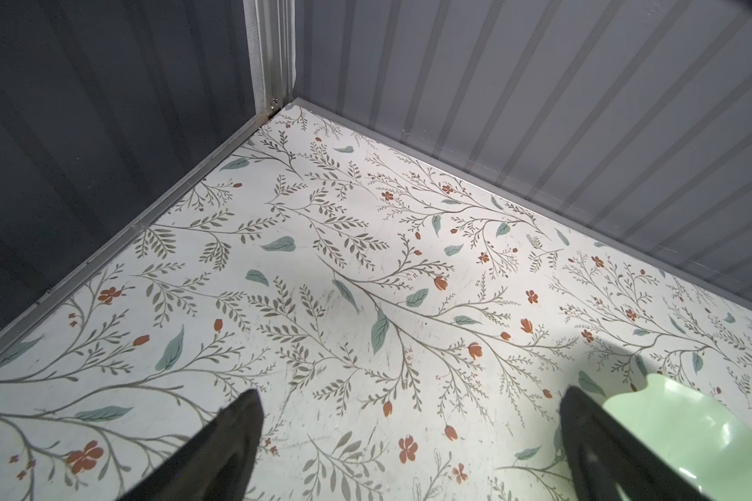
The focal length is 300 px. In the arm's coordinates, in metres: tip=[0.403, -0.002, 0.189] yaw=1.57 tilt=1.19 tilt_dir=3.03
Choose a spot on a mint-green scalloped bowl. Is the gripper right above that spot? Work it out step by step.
Mint-green scalloped bowl: at (736, 468)
Spot straight below the gripper: (344, 466)
Offset right in the image ≈ 0.340 m
Offset up in the image ≈ 0.000 m
Image right, in the arm's axes = (cos(yaw), sin(yaw)) = (cos(1.57), sin(1.57)) = (0.001, 1.000)
Image up, in the arm's axes = (-sin(yaw), cos(yaw)) = (-1.000, 0.001)
Move = offset right × image right + offset up × image up = 0.340 × (0.001, 1.000) + 0.000 × (-1.000, 0.001) = (0.000, 0.340) m
Target = tip + move = (0.403, -0.002) + (0.000, 0.340) = (0.403, 0.338) m
Length of the move = √(0.000² + 0.340²) = 0.340 m
Lined up (within 0.02 m)? 0.340 ≥ 0.02, so no
